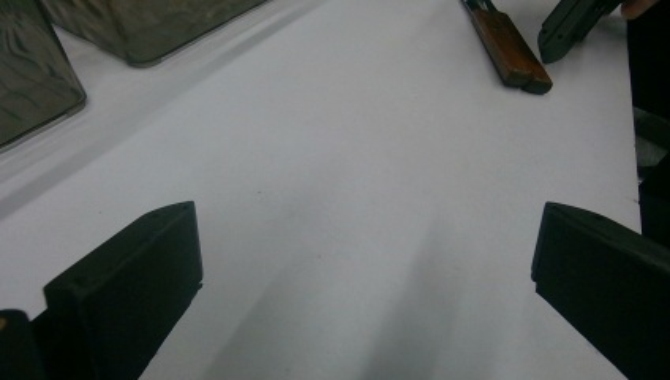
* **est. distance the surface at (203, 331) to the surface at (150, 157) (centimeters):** 8
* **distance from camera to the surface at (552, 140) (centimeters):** 20
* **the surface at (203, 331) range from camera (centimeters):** 11
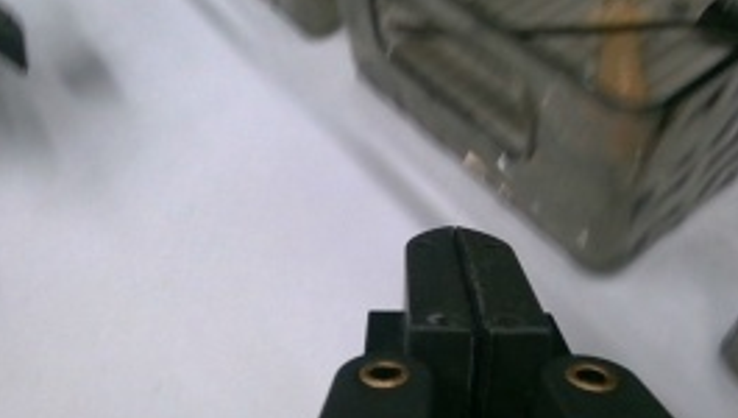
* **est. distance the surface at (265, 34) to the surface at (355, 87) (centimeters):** 7
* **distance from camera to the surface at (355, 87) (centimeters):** 27
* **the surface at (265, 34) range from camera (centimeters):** 31
